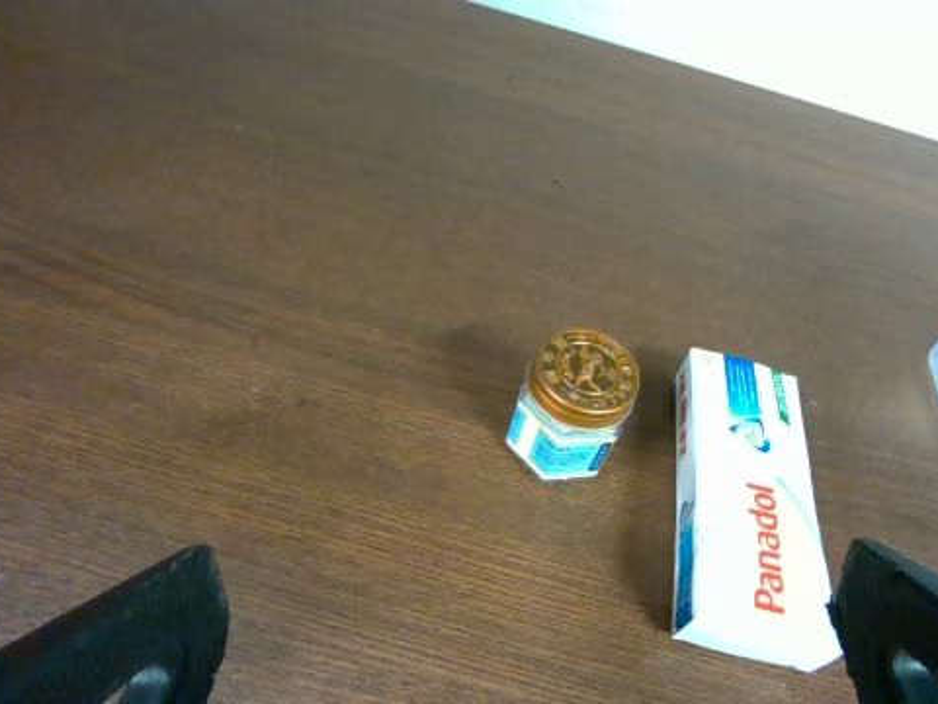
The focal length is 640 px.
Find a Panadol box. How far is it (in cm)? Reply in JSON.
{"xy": [749, 513], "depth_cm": 22.8}
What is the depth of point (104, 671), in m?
0.069
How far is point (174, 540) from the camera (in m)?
0.209
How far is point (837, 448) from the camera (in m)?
0.297
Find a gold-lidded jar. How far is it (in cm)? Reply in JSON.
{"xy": [575, 401], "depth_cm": 21.7}
